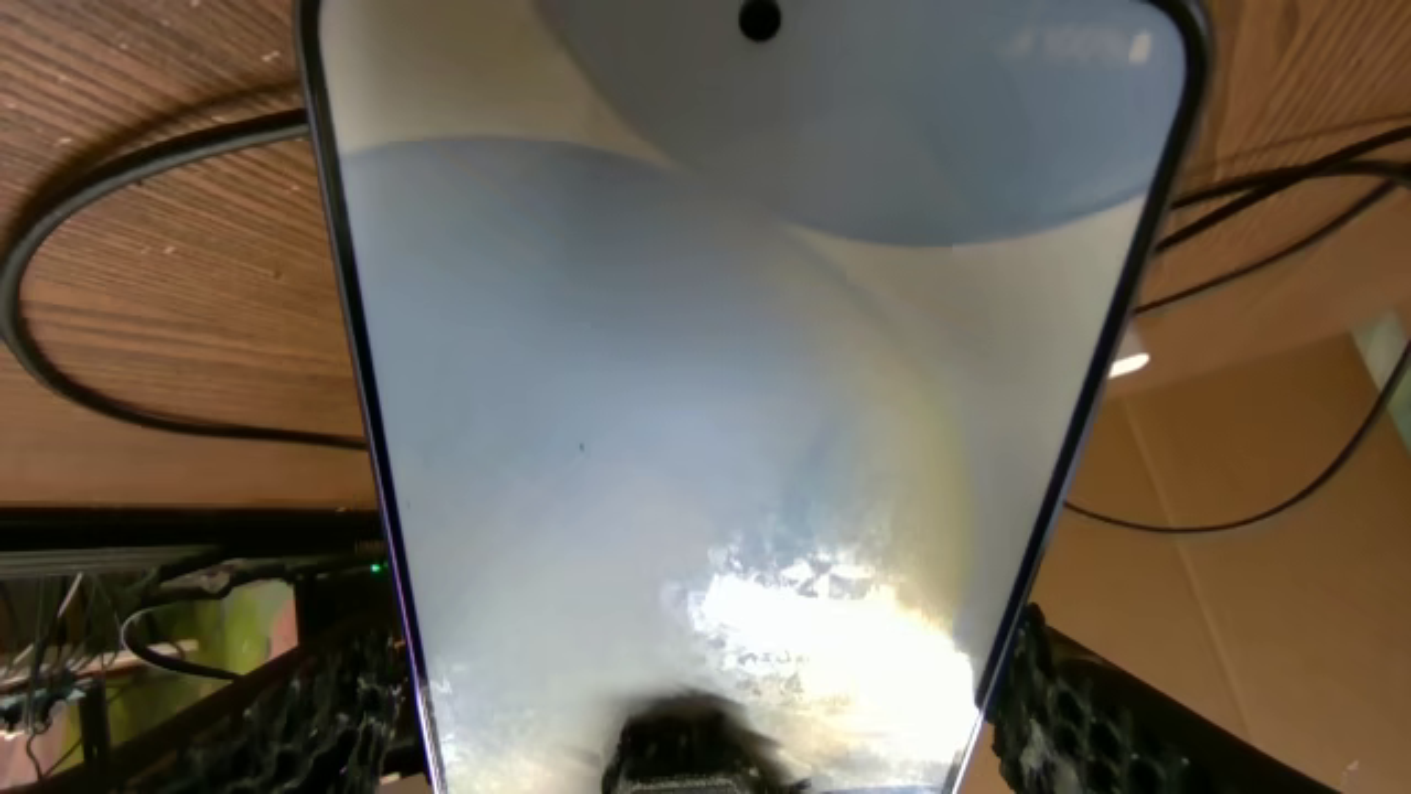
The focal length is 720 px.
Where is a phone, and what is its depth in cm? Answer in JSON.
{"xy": [741, 232], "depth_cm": 6.4}
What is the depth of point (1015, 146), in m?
0.060
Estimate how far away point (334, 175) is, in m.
0.062
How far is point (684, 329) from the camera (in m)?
0.068
